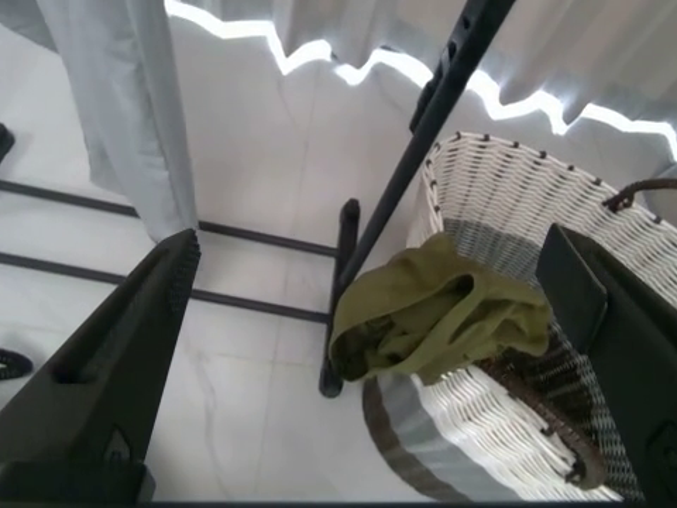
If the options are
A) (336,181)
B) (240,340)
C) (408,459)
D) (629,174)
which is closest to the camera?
(408,459)

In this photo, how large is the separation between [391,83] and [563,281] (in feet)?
3.502

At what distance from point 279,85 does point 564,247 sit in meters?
1.006

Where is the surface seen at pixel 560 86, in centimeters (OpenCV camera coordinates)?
(57.1, -43.2, 117.3)

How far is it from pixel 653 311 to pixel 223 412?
27.60 inches

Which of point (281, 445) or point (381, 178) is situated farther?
point (381, 178)

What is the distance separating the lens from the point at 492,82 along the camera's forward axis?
1.187 metres

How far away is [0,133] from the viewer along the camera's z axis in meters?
0.830

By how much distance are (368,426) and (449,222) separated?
1.185 feet

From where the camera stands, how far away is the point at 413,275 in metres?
0.408

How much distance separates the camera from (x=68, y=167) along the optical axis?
2.819ft

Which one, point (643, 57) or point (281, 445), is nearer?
point (281, 445)

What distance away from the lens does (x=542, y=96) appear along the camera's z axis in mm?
1199

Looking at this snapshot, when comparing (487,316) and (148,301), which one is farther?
(487,316)

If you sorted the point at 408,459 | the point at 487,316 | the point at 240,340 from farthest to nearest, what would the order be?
the point at 240,340, the point at 408,459, the point at 487,316

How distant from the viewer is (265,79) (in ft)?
3.483

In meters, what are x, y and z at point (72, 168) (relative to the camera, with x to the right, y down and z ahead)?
(-0.509, -0.163, 0.859)

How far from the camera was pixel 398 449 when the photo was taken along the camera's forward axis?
25.63 inches

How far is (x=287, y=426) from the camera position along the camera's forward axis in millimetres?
737

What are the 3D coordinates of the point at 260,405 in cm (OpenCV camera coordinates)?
(-12.9, 24.7, 74.2)

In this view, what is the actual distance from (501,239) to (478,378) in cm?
31.2

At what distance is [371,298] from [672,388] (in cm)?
32.2

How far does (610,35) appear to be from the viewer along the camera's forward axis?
1.045 metres
